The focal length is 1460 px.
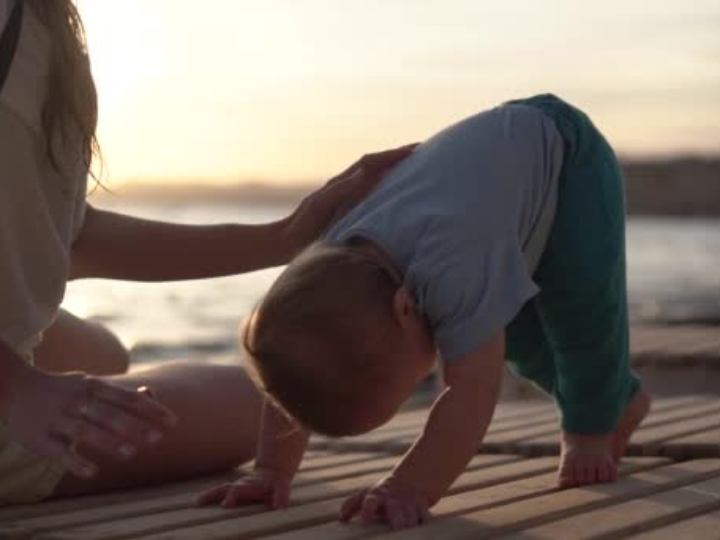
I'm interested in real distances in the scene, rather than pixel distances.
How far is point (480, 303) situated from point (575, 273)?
574 mm

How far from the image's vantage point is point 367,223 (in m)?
3.05

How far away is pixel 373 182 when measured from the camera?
3487 millimetres

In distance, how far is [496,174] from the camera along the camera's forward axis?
10.6 feet

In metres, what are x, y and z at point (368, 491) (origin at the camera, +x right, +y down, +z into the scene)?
(0.02, 0.43, 2.84)

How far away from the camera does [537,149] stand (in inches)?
134

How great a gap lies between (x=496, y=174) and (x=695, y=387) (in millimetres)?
3231

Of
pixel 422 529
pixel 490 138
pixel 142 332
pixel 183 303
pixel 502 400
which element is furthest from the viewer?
pixel 183 303

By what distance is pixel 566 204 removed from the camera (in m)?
3.43

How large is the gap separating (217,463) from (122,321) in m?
13.2

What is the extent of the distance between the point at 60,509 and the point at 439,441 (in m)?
0.82

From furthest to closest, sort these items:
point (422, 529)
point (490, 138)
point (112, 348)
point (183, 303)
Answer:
point (183, 303) → point (112, 348) → point (490, 138) → point (422, 529)

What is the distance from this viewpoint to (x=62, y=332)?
387cm

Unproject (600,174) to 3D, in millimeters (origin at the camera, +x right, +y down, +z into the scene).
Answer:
(573, -227, 3481)

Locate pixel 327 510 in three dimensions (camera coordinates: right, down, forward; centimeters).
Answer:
(-7, 50, 302)

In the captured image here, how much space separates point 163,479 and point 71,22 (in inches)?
45.3

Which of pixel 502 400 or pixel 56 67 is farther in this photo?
pixel 502 400

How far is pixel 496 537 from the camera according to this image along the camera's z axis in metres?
2.71

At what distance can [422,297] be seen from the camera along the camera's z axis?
2.90m

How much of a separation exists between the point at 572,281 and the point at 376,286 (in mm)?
746

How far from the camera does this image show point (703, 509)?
2.91 meters

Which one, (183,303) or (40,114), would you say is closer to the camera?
(40,114)

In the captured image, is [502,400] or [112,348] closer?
[112,348]
